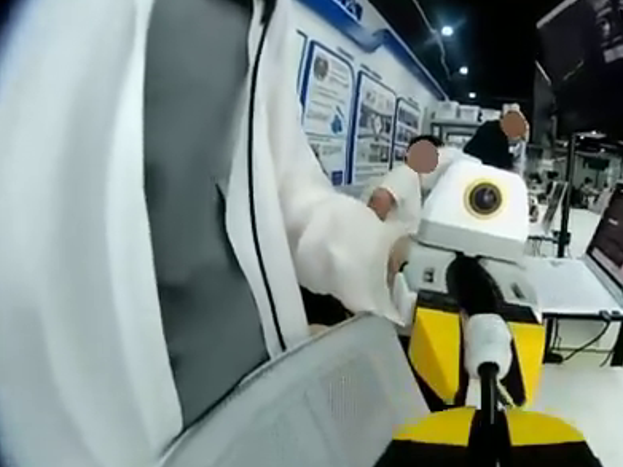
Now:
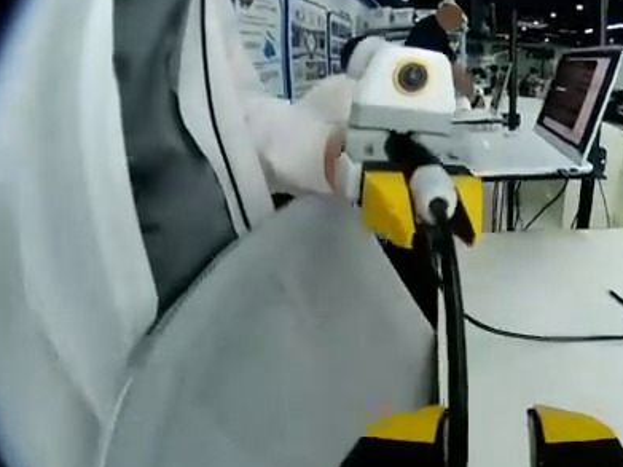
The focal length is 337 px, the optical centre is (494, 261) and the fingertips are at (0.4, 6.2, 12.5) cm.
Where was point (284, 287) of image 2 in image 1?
[313, 413]
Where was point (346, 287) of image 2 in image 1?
[377, 421]
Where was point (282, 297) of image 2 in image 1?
[311, 421]
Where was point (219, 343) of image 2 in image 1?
[242, 456]
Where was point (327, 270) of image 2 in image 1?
[360, 401]
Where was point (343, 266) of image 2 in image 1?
[377, 400]
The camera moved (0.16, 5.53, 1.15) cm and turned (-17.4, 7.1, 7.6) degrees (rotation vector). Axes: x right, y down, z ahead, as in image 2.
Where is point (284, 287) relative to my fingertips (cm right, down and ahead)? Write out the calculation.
Match in image 1: (313, 413)
Lens distortion: too large to triangulate
Depth by eye ~ 23.0 cm
Right of the camera ~ -16.8 cm
Down from the camera ~ 2.1 cm
Offset = (right, down, depth) - fingertips = (-16.8, 2.1, 23.0) - (0.4, 6.2, 12.5) = (-17.2, -4.1, 10.5) cm
Would the fingertips close on that exact spot? no
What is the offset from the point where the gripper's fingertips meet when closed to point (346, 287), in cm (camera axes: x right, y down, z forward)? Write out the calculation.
Match in image 1: (377, 421)
Lens distortion: too large to triangulate
Depth by eye ~ 30.7 cm
Right of the camera ~ -14.5 cm
Down from the camera ~ 2.6 cm
Offset = (right, down, depth) - fingertips = (-14.5, 2.6, 30.7) - (0.4, 6.2, 12.5) = (-14.9, -3.6, 18.2) cm
Would the fingertips close on that exact spot? no
